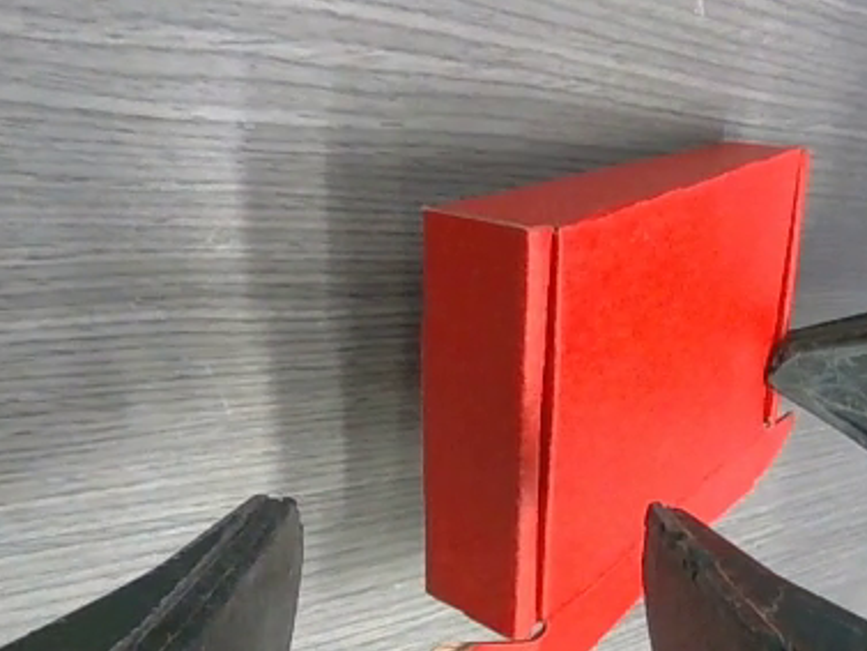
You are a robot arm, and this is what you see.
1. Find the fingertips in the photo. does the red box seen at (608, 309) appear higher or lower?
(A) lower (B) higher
(B) higher
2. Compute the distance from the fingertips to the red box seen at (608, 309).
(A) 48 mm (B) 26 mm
(A) 48 mm
